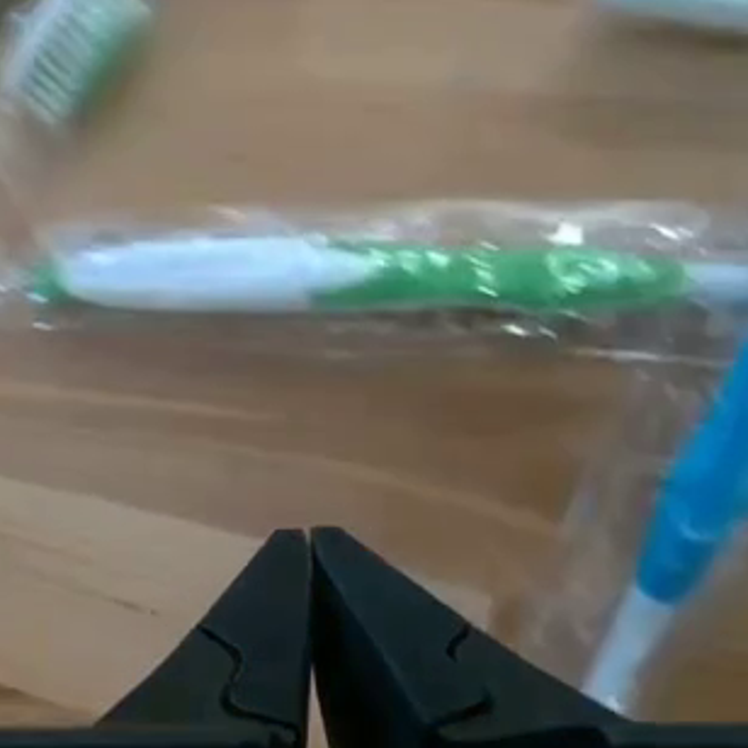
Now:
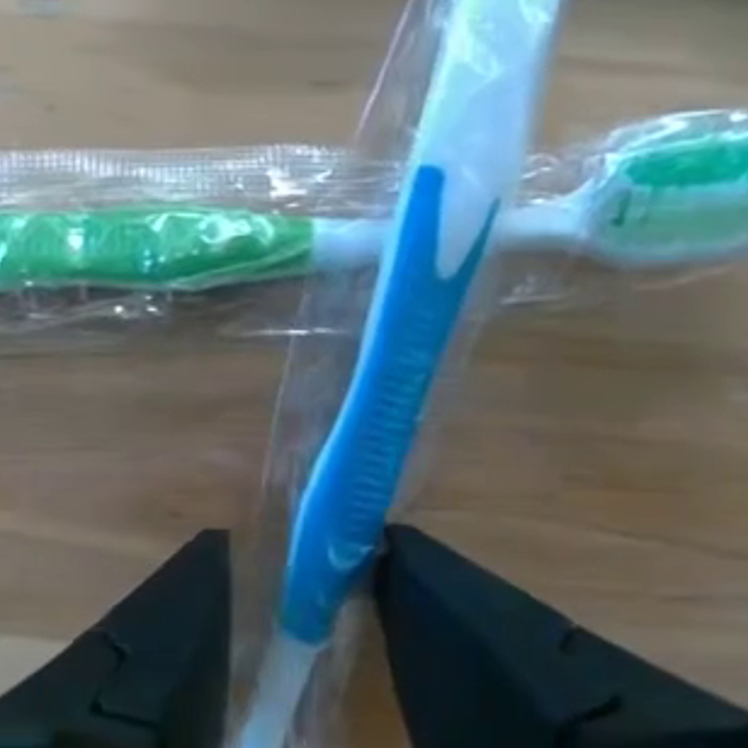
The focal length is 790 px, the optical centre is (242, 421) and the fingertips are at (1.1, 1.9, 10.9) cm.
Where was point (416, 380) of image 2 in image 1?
out of view
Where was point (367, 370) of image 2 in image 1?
out of view
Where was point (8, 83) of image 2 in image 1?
[439, 143]
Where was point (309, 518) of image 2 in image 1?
[684, 498]
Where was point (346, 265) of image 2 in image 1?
[717, 303]
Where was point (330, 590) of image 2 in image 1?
[691, 559]
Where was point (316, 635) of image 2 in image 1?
[671, 594]
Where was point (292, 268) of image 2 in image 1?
[668, 303]
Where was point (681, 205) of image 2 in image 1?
out of view
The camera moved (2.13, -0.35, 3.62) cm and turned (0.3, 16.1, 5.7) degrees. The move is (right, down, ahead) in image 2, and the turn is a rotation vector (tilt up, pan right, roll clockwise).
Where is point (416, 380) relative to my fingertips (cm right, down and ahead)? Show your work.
Same point in image 1: out of view, so can't triangulate
Depth by eye ~ 9.0 cm
Right of the camera = (x - centre x) * depth / focal length = (416 - 242) * 9.0 / 790 = 2.0 cm
Down from the camera = (y - centre y) * depth / focal length = (380 - 421) * 9.0 / 790 = -0.5 cm
Offset = (right, down, depth) - fingertips = (2.0, -0.5, 9.0) - (1.1, 1.9, 10.9) = (0.9, -2.4, -1.9) cm
Between the fingers? no
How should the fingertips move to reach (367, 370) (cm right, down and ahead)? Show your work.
Same point in image 1: out of view, so can't triangulate
Depth by eye ~ 9.0 cm
Right of the camera = (x - centre x) * depth / focal length = (367 - 242) * 9.0 / 790 = 1.4 cm
Down from the camera = (y - centre y) * depth / focal length = (370 - 421) * 9.0 / 790 = -0.6 cm
Offset = (right, down, depth) - fingertips = (1.4, -0.6, 9.0) - (1.1, 1.9, 10.9) = (0.3, -2.5, -1.9) cm
Between the fingers? no
